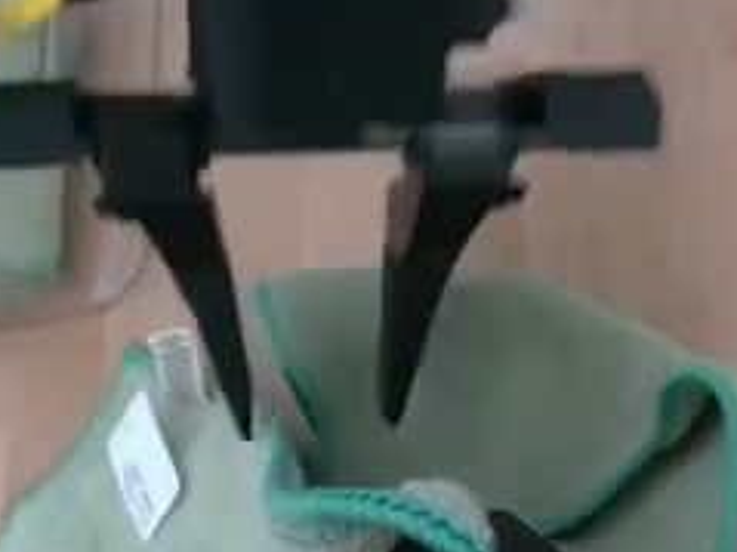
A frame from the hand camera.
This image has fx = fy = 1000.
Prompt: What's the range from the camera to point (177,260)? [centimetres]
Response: I'd estimate 26.3 cm.

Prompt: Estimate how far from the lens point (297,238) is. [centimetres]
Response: Approximately 42.0 cm.

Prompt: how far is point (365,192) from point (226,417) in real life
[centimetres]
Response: Approximately 10.9 cm.

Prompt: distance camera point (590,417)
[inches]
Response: 12.5 in or so.

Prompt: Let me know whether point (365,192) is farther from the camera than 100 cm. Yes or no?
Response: No

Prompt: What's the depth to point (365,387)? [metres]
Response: 0.357 m from the camera.

